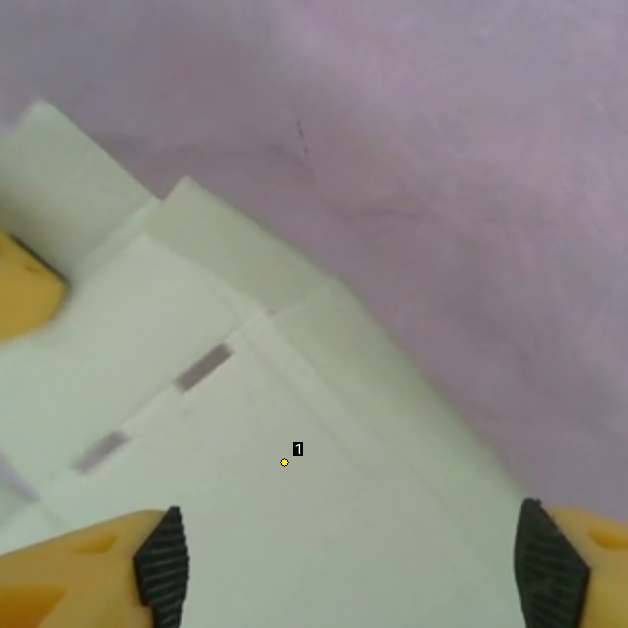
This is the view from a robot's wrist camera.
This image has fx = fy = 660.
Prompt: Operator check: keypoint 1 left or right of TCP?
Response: Looks like left.

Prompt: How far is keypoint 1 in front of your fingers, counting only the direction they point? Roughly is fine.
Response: Approx. 9 centimeters.

